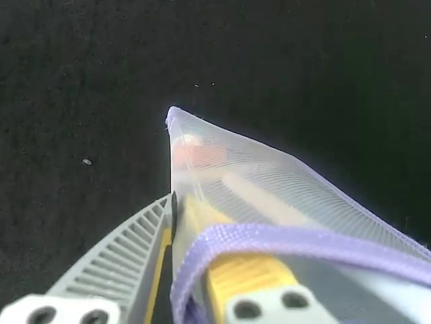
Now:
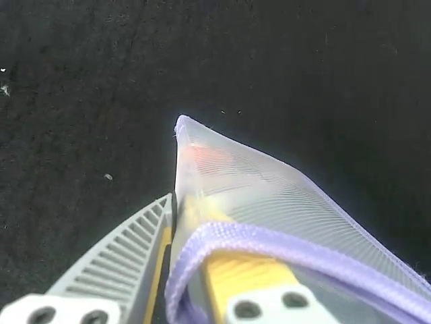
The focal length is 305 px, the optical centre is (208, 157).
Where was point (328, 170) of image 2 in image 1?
[307, 134]
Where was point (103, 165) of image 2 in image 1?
[80, 151]
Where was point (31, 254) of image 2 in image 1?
[21, 243]
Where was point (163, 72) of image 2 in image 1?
[130, 51]
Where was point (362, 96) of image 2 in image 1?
[336, 56]
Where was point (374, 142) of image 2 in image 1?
[351, 102]
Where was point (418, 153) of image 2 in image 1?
[397, 109]
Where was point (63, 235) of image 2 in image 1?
[50, 223]
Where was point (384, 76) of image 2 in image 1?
[358, 33]
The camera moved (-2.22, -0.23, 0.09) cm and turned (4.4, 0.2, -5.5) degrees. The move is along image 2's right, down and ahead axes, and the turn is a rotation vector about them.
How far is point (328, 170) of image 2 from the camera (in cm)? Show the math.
Same point in image 1: (307, 134)
Lens distortion: small
Without the rotation = (307, 134) rotated by (-4.4, -0.2, 5.5) degrees = (306, 167)
Disparity in x = 306 - 328 = -22 px
Pixels from centre = 306 - 208 = 98 px
Depth = (focal length × move right - pixels from centre × move ahead) / disparity = (305 × (-2.22) - 98 × 0.09) / (-22) = (-677.1 - 8.82) / (-22) = -685.92 / (-22) = 31.2 cm
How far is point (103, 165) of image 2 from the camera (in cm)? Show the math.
Same point in image 1: (80, 151)
Lens distortion: small
Without the rotation = (80, 151) rotated by (-4.4, -0.2, 5.5) degrees = (79, 162)
Disparity in x = 79 - 103 = -24 px
Pixels from centre = 79 - 208 = -129 px
Depth = (focal length × move right - pixels from centre × move ahead) / disparity = (305 × (-2.22) - (-129) × 0.09) / (-24) = (-677.1 - (-11.61)) / (-24) = -665.49 / (-24) = 27.7 cm
